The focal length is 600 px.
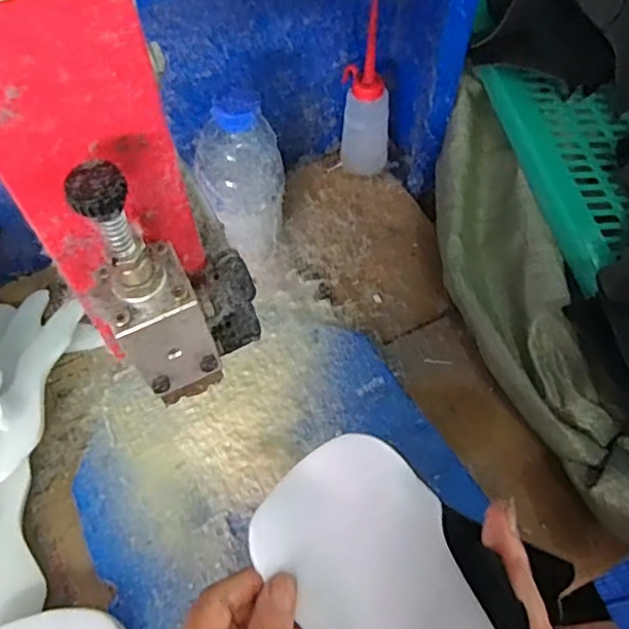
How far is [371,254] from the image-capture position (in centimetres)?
62.7

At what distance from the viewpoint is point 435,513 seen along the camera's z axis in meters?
0.34

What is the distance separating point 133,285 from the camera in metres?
0.22

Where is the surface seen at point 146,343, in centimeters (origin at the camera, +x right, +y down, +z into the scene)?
(-6.9, 1.2, 23.9)

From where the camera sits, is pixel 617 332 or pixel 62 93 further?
pixel 617 332

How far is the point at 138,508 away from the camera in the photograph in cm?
49.1

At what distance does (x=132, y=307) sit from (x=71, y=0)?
110 mm

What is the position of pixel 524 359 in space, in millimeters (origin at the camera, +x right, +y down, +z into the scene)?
(171, 36, 509)

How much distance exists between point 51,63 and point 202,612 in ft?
0.89

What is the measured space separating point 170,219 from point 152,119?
0.156 ft

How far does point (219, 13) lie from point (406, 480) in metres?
0.41

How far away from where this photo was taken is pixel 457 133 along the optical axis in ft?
1.92

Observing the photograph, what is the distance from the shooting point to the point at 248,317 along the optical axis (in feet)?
0.96

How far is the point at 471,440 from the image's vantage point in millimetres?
521

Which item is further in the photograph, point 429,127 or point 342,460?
point 429,127

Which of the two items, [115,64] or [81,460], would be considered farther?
[81,460]

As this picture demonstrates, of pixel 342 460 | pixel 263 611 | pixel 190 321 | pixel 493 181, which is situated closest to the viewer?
pixel 190 321

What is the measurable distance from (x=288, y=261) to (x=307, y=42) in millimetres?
215

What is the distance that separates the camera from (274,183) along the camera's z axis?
21.76 inches

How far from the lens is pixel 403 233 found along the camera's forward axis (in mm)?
635

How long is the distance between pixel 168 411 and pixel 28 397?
118mm

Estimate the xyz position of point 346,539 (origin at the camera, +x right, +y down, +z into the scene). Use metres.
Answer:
(0.017, 0.123, 0.335)

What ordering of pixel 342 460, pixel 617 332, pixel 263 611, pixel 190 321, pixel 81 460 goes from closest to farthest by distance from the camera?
pixel 190 321
pixel 263 611
pixel 342 460
pixel 617 332
pixel 81 460
